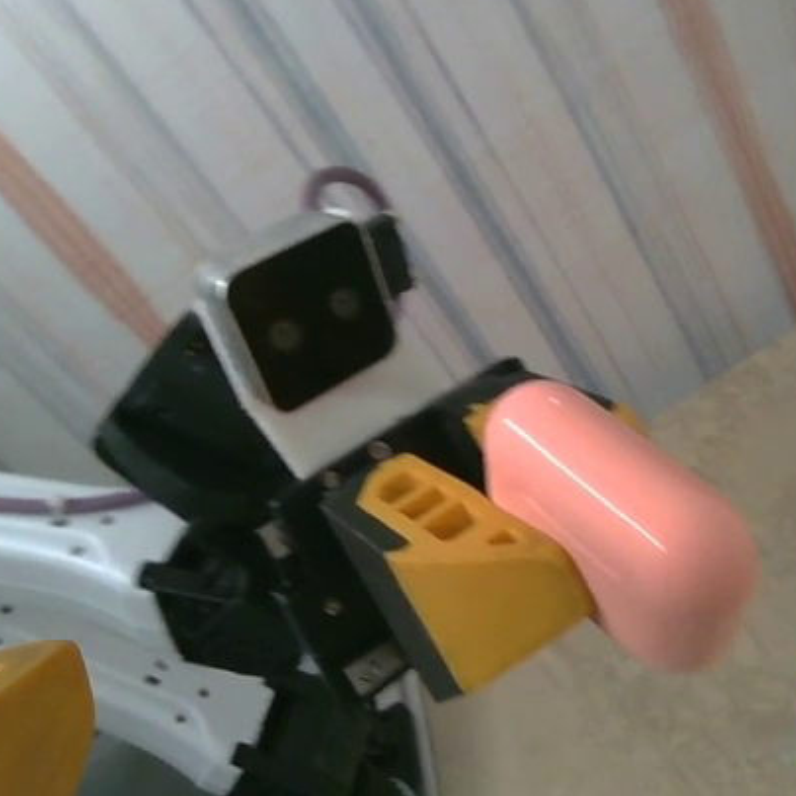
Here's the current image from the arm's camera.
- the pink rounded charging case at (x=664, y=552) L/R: Right
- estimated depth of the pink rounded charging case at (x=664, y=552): 13 cm
